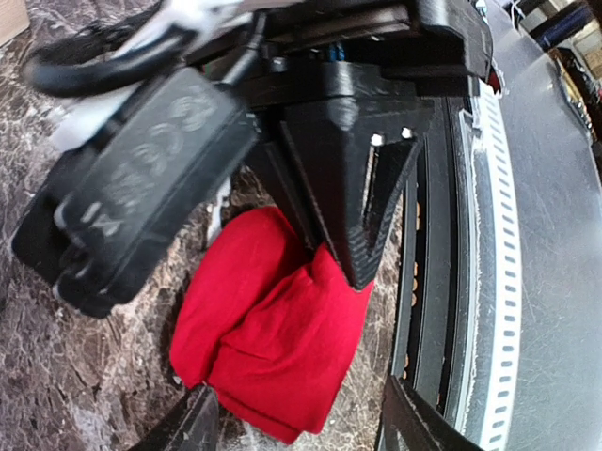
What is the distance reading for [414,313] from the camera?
0.162m

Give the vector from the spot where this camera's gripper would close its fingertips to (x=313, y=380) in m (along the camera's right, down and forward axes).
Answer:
(0.005, 0.000, 0.010)

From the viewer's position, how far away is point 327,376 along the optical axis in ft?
0.334

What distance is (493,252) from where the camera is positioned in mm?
195

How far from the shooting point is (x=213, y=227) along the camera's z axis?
0.132m

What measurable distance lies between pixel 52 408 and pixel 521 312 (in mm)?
286

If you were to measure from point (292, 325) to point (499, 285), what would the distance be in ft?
0.539

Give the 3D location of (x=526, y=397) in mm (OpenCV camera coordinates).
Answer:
(180, 132, 180)

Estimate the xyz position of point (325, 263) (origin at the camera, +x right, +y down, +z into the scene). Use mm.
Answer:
(12, 13, 115)

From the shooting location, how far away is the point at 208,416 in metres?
0.079

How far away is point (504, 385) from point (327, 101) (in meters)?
0.220

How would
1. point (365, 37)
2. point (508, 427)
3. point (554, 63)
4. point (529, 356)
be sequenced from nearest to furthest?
point (365, 37) < point (508, 427) < point (529, 356) < point (554, 63)

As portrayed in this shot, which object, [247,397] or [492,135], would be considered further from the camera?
[492,135]

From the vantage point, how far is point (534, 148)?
0.274 meters

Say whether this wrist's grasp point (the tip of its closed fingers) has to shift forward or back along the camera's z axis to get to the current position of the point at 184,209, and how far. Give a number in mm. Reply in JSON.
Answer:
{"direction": "back", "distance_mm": 35}

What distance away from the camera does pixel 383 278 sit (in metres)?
0.157

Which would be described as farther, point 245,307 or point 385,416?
point 245,307

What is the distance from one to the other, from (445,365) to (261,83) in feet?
0.564

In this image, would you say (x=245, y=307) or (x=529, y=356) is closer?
(x=245, y=307)

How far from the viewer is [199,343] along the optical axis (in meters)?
0.109

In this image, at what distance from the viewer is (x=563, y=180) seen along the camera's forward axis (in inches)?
11.61

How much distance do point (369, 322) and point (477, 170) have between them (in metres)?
0.146

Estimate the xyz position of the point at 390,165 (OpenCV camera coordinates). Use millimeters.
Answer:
(37, -23, 119)

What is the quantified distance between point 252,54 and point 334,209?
0.051 m

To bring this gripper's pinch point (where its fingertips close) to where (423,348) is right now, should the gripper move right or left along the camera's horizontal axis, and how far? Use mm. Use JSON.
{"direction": "right", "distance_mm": 68}

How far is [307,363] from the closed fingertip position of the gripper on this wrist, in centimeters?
1.4

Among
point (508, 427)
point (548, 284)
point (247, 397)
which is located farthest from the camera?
point (548, 284)
